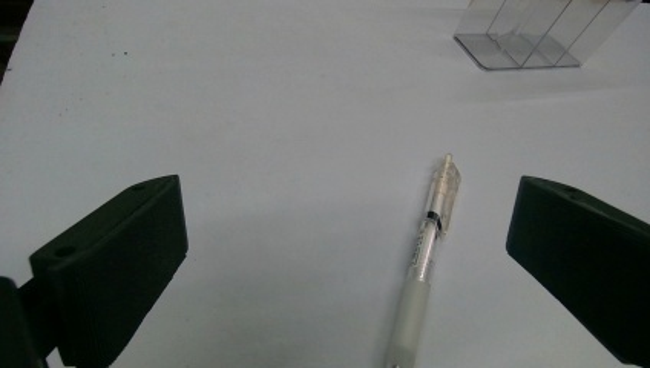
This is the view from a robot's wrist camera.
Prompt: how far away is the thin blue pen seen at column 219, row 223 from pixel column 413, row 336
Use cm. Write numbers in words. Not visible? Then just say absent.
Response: absent

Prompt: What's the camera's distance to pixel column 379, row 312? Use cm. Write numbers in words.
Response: sixteen centimetres

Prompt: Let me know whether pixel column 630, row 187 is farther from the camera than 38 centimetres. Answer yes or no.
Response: no

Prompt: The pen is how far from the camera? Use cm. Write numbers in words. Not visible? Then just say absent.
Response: seventeen centimetres

